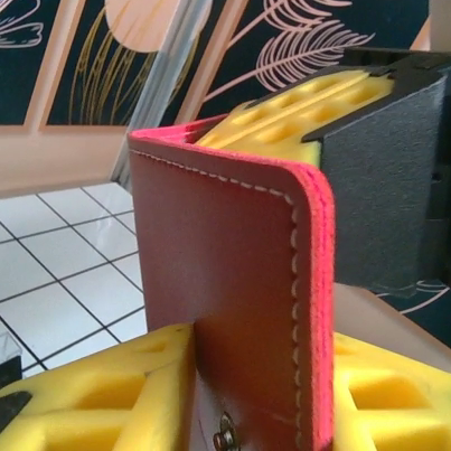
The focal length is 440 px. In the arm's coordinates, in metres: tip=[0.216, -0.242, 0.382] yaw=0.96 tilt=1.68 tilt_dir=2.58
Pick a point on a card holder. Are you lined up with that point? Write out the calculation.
Card holder: at (219, 272)
Spot straight below the gripper: (217, 394)
Gap right in the picture ≈ -0.013 m
Gap up in the picture ≈ -0.007 m (measured in the arm's xy plane; from this camera angle, the point appears above the landing spot)
Picture right, in the arm's axes = (cos(yaw), sin(yaw)) = (cos(0.96), sin(0.96)) = (0.574, 0.819)
Picture up, in the arm's axes = (-sin(yaw), cos(yaw)) = (-0.819, 0.574)
Move = gap right × picture right + gap up × picture up = -0.013 × (0.574, 0.819) + (-0.007) × (-0.819, 0.574) = (-0.002, -0.015) m
New position = tip + move = (0.216, -0.242) + (-0.002, -0.015) = (0.214, -0.257) m
Length of the move = √((-0.002)² + (-0.015)²) = 0.015 m
Lined up (within 0.02 m)? 0.015 < 0.02, so yes
